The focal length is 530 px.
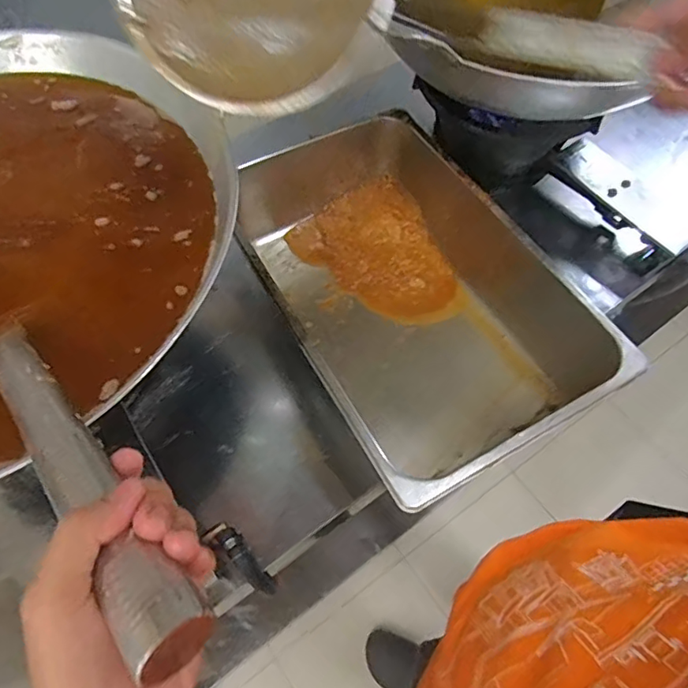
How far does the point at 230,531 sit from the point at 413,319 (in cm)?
38.5

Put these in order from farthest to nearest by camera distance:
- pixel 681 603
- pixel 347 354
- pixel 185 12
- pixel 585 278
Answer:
pixel 585 278, pixel 347 354, pixel 185 12, pixel 681 603

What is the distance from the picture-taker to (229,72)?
0.39 m

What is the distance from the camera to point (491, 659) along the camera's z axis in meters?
0.35

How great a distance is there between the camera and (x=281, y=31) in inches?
15.18

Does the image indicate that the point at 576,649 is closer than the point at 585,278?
Yes

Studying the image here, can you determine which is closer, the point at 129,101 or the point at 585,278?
the point at 129,101

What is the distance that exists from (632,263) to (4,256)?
0.90 m

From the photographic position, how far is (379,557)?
1.42 m

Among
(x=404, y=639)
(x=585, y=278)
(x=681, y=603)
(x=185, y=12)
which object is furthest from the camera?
(x=404, y=639)

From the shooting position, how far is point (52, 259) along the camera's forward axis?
1.624 ft

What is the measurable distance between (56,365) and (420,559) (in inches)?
48.26

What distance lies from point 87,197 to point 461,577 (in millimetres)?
1312

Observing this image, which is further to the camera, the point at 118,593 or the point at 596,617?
the point at 596,617

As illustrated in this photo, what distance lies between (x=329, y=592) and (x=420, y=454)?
81.5 centimetres

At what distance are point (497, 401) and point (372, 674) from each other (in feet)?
3.07

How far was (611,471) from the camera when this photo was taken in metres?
1.42

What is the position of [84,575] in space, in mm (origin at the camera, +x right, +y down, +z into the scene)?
(-106, 95, 217)

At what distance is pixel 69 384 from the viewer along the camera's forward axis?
43.0 centimetres

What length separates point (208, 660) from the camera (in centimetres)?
115.4

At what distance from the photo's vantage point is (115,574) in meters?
0.22

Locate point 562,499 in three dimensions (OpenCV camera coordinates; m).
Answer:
(0.605, 0.428, 1.464)

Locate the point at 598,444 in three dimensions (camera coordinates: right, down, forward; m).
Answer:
(0.690, 0.273, 1.437)
